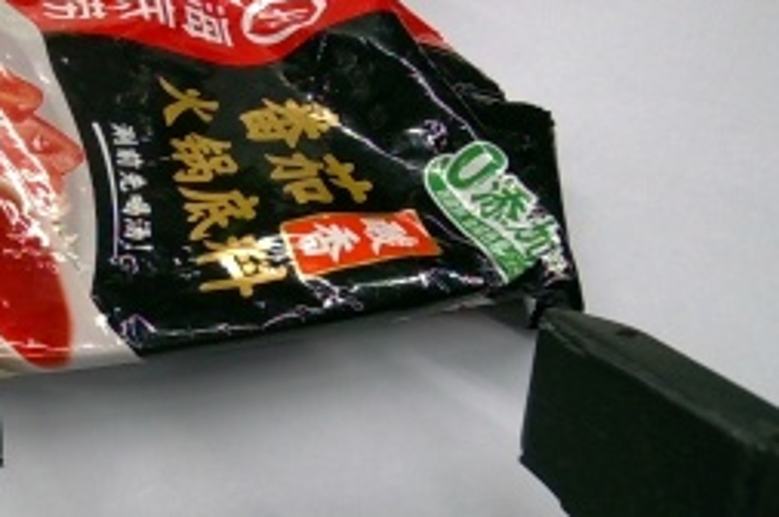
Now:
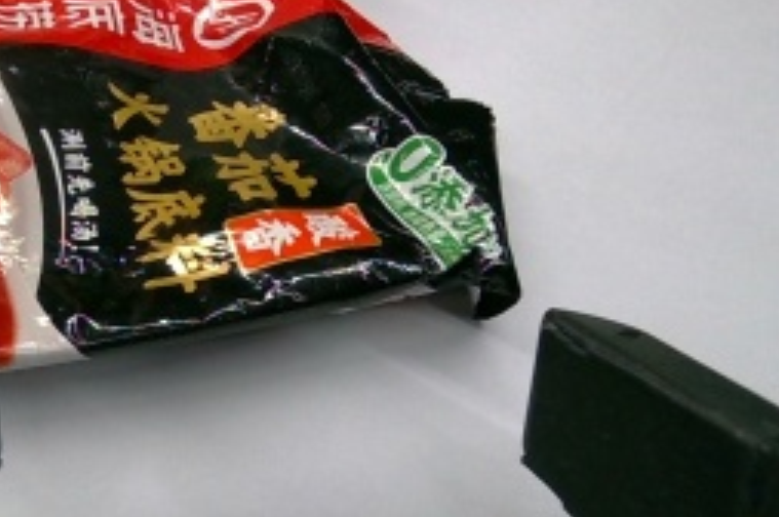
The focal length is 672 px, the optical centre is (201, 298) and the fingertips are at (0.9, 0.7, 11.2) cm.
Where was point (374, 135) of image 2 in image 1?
[432, 139]
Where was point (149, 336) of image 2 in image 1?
[206, 341]
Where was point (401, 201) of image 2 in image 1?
[461, 209]
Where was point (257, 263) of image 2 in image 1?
[315, 268]
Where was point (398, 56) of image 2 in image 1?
[452, 57]
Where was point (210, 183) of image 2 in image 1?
[264, 183]
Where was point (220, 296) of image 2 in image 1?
[278, 302]
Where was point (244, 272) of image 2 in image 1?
[302, 277]
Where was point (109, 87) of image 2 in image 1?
[159, 81]
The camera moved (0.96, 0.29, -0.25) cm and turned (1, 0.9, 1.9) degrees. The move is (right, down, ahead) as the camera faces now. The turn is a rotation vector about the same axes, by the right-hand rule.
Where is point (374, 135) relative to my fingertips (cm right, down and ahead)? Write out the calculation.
Match in image 1: (432, 139)
Lens distortion: small
With the camera's turn undone = (432, 139) rotated by (-1, -0.9, -1.9) degrees = (414, 145)
Disparity in x = 414 - 374 = 40 px
Pixels from centre = 414 - 201 = 213 px
Depth = (focal length · move right - pixels from centre · move ahead) / disparity = (672 · 0.96 - 213 · (-0.25)) / 40 = (645.12 - (-53.25)) / 40 = 698.37 / 40 = 17.5 cm
Right of the camera = (x - centre x) · depth / focal length = (374 - 201) · 17.5 / 672 = 4.5 cm
Down from the camera = (y - centre y) · depth / focal length = (135 - 298) · 17.5 / 672 = -4.2 cm
From the fingertips = (right, down, depth) - fingertips = (4.5, -4.2, 17.5) - (0.9, 0.7, 11.2) = (3.6, -4.9, 6.3) cm
Would closing now pinch that exact spot? no
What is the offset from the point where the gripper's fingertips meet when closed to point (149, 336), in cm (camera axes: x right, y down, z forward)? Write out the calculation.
Match in image 1: (206, 341)
Lens distortion: small
With the camera's turn undone = (206, 341) rotated by (-1, -0.9, -1.9) degrees = (197, 353)
Disparity in x = 197 - 149 = 48 px
Pixels from centre = 197 - 201 = -4 px
Depth = (focal length · move right - pixels from centre · move ahead) / disparity = (672 · 0.96 - (-4) · (-0.25)) / 48 = (645.12 - 1) / 48 = 644.12 / 48 = 13.4 cm
Right of the camera = (x - centre x) · depth / focal length = (149 - 201) · 13.4 / 672 = -1.0 cm
Down from the camera = (y - centre y) · depth / focal length = (336 - 298) · 13.4 / 672 = 0.8 cm
From the fingertips = (right, down, depth) - fingertips = (-1.0, 0.8, 13.4) - (0.9, 0.7, 11.2) = (-1.9, 0.1, 2.2) cm
Would closing now pinch that exact spot? no
